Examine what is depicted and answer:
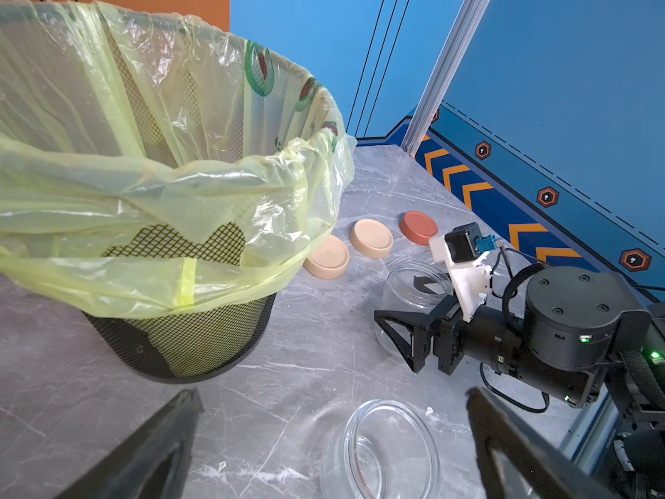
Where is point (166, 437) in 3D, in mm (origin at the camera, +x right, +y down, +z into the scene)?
(-44, 47, 76)

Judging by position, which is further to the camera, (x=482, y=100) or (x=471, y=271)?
(x=482, y=100)

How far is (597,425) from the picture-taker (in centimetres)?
41.0

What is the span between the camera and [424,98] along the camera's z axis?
32.96 inches

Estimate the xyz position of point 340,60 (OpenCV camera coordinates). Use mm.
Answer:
(18, -400, 625)

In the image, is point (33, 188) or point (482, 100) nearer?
point (33, 188)

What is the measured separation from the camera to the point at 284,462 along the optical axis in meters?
0.287

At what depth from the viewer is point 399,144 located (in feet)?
3.074

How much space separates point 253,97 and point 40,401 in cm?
34.3

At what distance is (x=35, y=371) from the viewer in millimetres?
282

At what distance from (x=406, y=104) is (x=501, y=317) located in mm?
712

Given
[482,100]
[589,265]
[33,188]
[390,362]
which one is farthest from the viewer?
[482,100]

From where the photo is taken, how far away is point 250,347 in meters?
0.338

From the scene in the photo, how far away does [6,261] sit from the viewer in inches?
4.63

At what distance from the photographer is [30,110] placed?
192 mm

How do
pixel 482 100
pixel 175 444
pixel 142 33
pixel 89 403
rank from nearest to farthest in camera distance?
pixel 175 444
pixel 142 33
pixel 89 403
pixel 482 100

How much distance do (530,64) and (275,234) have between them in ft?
2.571

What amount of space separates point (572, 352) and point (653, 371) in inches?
2.25

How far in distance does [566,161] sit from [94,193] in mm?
818

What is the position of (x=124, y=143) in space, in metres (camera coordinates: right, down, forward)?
(-0.188, -0.090, 0.253)

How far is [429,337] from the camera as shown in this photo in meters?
0.310

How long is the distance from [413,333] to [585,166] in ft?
1.941

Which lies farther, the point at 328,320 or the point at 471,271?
the point at 328,320
